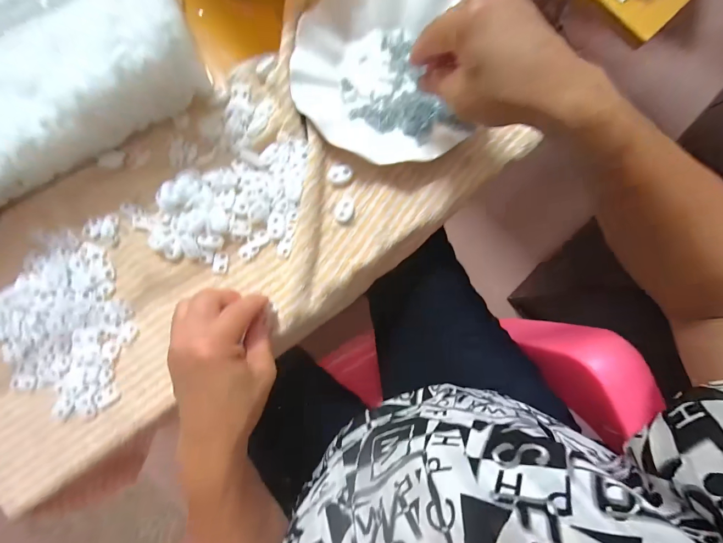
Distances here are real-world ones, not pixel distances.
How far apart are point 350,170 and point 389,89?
9.2 cm

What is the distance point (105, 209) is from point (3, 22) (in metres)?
0.195

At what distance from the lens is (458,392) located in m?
0.295

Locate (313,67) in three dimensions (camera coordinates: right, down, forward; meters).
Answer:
(-0.046, -0.193, 0.304)

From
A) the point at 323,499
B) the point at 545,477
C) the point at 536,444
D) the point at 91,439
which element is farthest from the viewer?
the point at 91,439

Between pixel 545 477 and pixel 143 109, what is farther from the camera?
pixel 143 109

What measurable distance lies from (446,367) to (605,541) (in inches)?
11.36

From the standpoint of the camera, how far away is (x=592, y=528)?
0.140 metres

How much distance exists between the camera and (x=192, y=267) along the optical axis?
0.945 feet

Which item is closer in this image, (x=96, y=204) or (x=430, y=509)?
(x=430, y=509)

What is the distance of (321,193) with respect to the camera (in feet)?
0.965

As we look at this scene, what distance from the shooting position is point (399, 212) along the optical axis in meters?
0.302

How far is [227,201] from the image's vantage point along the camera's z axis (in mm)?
290

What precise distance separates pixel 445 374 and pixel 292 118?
0.352m

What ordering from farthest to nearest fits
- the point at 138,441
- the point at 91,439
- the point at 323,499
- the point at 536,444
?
the point at 138,441 → the point at 91,439 → the point at 323,499 → the point at 536,444

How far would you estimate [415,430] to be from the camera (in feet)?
0.782

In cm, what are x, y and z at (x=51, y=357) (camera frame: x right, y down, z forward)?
(-26.5, 7.4, 27.3)

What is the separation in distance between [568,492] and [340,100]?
1.090ft

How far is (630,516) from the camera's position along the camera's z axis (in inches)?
5.32

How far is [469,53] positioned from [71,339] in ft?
1.238

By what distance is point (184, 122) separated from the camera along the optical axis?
0.298 metres

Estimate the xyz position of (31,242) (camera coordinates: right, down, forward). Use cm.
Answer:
(-29.3, -2.6, 28.3)
